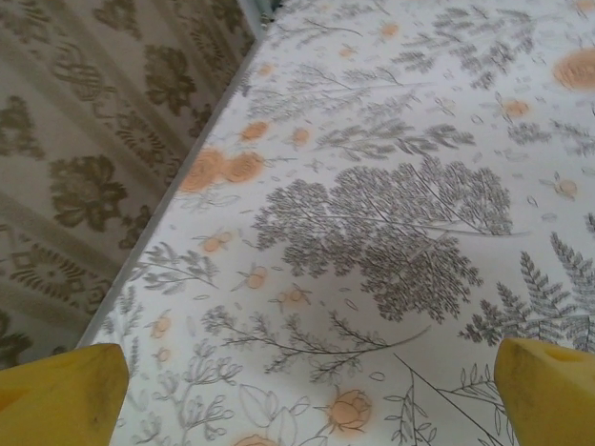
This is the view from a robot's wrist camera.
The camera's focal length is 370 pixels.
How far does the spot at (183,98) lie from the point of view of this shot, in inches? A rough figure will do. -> approx. 15 inches
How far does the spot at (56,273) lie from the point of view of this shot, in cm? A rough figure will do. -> approx. 30 centimetres
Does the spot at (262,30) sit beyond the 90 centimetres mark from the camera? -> no
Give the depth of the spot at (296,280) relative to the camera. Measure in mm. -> approx. 221 millimetres
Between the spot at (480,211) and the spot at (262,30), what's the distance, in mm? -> approx. 389 millimetres
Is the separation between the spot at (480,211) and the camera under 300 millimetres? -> yes
